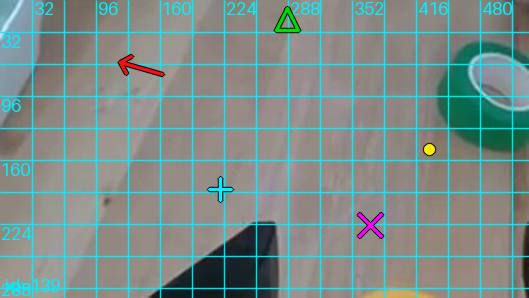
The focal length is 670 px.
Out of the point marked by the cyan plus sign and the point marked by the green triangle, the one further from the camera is the point marked by the green triangle.
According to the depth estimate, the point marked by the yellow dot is 348 mm from the camera.
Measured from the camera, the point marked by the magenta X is 313 mm away.
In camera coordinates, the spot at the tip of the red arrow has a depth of 343 mm.
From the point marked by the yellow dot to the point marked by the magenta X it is 63 mm.
